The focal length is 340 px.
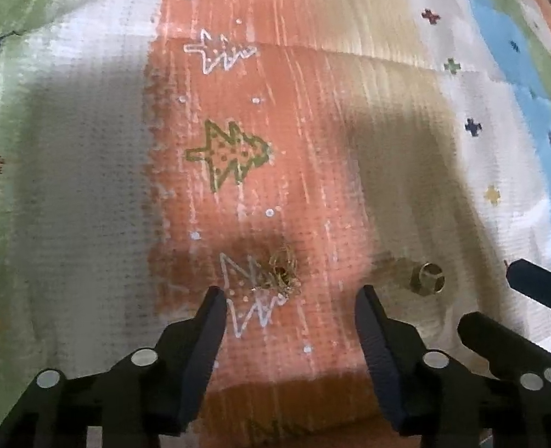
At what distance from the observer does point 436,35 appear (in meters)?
0.24

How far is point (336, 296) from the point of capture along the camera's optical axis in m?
0.16

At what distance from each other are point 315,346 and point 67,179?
0.14 m

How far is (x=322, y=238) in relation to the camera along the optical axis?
0.17 meters

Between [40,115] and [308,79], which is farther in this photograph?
[308,79]

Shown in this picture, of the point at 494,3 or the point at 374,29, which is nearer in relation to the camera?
the point at 374,29

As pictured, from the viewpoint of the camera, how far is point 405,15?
23.5 cm

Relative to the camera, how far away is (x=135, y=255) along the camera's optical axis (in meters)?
0.14

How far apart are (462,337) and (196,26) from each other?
8.69 inches

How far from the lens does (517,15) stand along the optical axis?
338 millimetres

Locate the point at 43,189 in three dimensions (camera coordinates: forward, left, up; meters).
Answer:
(0.135, 0.113, 0.016)

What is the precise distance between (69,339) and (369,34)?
0.877ft

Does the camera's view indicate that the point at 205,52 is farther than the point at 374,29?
No

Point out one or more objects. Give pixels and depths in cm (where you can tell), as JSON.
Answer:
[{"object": "striped woven bedspread", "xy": [77, 136], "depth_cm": 14.5}, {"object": "small tangled gold-wire ornament", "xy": [280, 274]}]

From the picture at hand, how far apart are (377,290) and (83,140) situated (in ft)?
0.56

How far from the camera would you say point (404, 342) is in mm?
84

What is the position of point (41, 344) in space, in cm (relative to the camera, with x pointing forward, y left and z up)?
(11.8, 10.6, -5.5)

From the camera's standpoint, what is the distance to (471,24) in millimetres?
262
